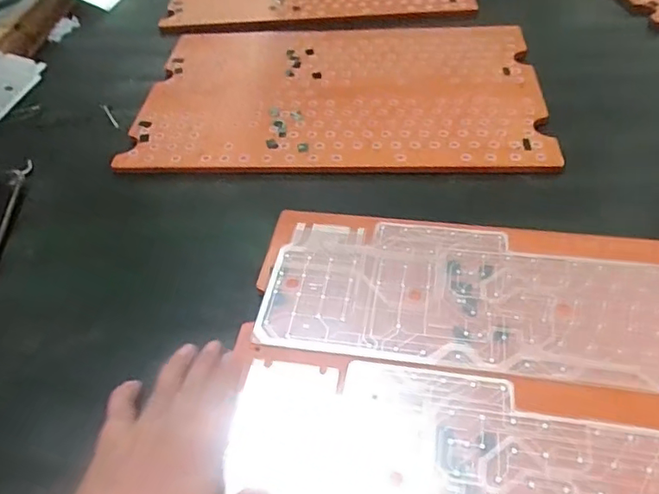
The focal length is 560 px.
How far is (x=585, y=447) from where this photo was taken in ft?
1.091

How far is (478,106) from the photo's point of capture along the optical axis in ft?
1.878

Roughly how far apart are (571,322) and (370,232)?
165mm

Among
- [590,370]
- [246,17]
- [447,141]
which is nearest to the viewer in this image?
[590,370]

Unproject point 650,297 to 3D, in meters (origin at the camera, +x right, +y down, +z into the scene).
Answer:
(0.229, 0.036, 0.400)

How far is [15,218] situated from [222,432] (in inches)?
11.96

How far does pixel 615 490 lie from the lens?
31.5 cm

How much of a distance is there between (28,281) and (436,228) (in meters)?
0.335

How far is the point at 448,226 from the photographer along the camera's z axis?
0.458 m

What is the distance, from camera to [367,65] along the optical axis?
637 millimetres

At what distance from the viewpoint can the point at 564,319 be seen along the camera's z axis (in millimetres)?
391

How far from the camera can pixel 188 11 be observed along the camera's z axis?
30.11 inches

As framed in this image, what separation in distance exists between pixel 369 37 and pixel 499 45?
6.03 inches

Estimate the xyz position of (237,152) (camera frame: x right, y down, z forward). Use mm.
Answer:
(-90, -92, 545)

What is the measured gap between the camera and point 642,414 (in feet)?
1.132

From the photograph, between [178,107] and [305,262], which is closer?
[305,262]

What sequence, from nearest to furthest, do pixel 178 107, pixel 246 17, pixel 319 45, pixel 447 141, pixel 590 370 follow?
pixel 590 370 → pixel 447 141 → pixel 178 107 → pixel 319 45 → pixel 246 17

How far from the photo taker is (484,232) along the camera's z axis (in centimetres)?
45.2

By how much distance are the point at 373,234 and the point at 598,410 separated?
0.205 metres

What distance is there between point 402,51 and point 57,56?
420 millimetres

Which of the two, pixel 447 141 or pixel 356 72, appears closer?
pixel 447 141

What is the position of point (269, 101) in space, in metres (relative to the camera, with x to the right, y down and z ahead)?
(-0.066, -0.158, 0.611)

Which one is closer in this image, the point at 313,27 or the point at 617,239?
the point at 617,239
